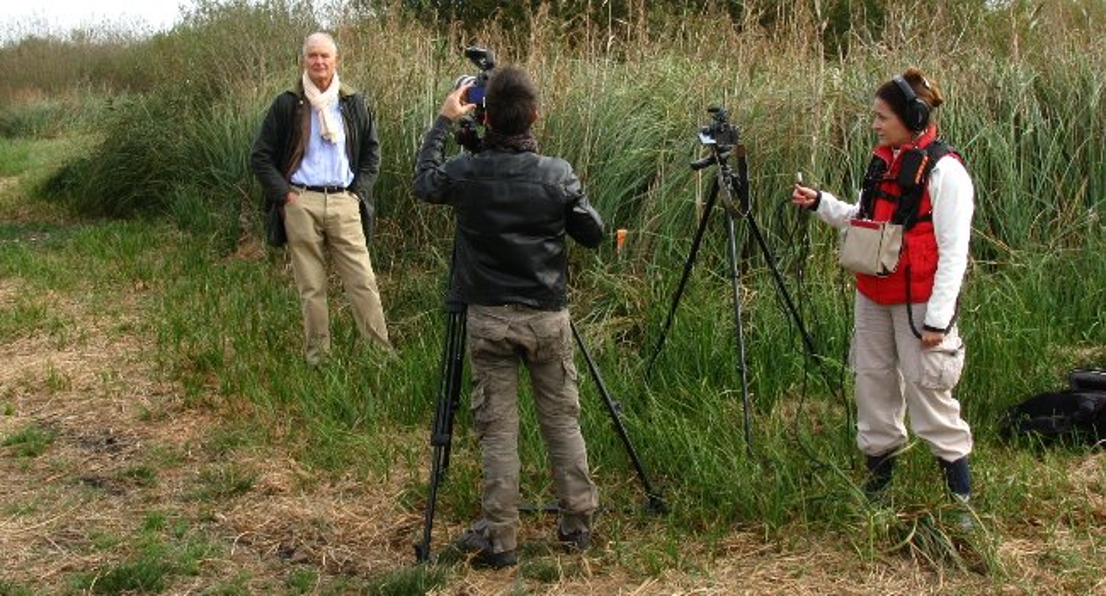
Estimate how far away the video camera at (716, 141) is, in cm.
491.0
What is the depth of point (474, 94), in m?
4.465
